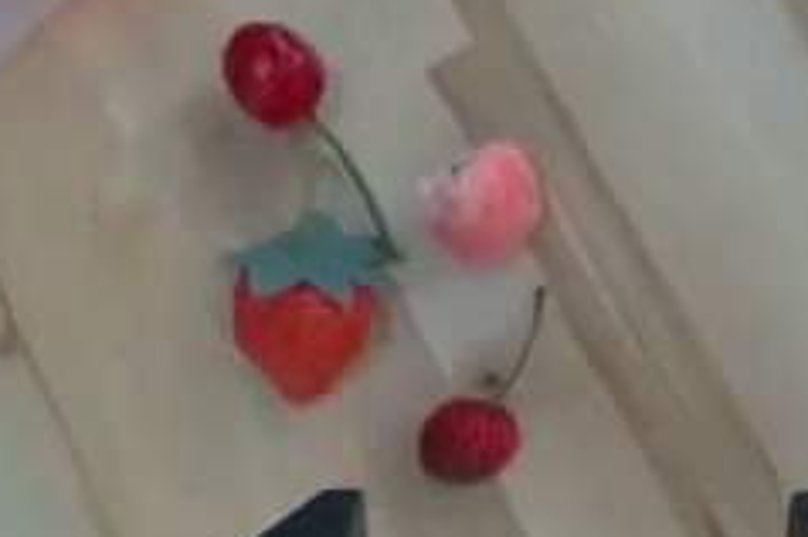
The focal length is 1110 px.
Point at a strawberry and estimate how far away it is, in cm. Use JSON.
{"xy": [307, 273], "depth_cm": 24.0}
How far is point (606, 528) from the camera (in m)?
0.263
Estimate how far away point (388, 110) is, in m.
0.268
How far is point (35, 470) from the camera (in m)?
0.272
